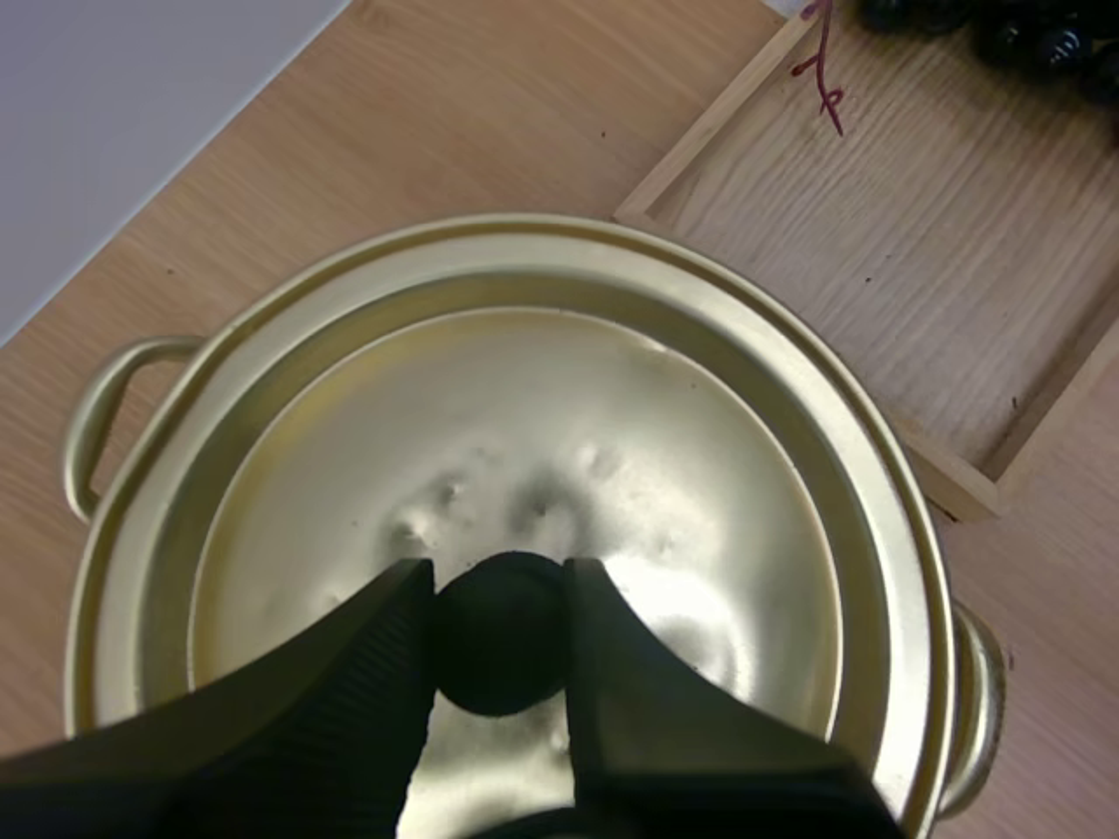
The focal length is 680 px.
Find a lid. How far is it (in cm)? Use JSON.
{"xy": [464, 392], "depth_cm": 14.5}
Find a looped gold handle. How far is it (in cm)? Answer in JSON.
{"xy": [981, 673], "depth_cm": 13.8}
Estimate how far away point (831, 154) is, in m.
0.25
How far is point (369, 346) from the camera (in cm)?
14.7
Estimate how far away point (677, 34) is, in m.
0.27
